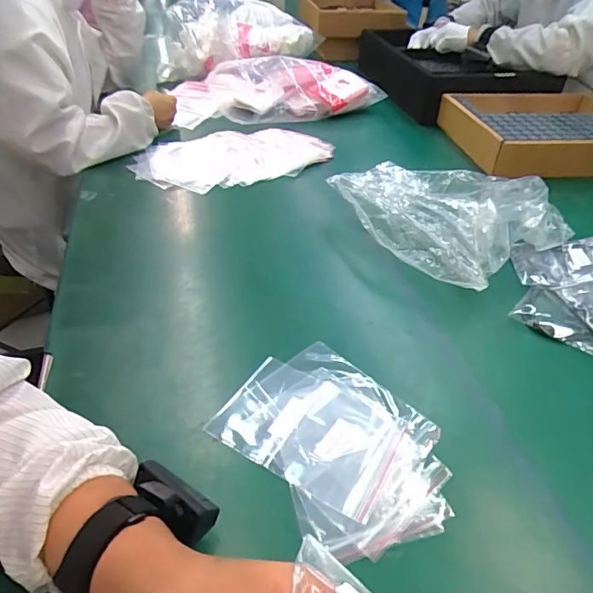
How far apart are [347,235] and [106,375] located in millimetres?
423

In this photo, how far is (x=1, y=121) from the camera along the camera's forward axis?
0.813 m

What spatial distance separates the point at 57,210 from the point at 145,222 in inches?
13.68

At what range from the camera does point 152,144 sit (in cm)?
99.7

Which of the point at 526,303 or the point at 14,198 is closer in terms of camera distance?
the point at 526,303

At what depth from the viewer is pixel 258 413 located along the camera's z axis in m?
0.486

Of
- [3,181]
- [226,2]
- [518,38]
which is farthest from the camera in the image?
[226,2]

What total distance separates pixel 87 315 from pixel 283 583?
0.423 metres

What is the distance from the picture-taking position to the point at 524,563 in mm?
391

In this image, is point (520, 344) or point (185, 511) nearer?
point (185, 511)

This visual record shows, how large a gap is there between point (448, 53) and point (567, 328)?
1.033 m

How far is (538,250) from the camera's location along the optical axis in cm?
72.8

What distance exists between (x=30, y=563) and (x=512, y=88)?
1298mm

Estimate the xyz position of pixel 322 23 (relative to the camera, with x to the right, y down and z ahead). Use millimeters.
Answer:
(93, -976, 1703)

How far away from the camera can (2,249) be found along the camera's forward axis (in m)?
1.109

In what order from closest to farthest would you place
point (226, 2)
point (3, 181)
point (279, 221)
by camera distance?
point (279, 221) < point (3, 181) < point (226, 2)

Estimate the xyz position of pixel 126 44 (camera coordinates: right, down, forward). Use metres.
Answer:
(-0.437, -0.648, 1.226)

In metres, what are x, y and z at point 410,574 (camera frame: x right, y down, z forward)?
(0.089, 0.219, 0.375)

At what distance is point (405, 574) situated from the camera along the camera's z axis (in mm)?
375

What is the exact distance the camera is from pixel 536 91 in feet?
3.801

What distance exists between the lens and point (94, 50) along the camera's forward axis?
1.256 metres

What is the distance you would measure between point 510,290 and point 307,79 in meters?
0.834

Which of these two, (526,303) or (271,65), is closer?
(526,303)
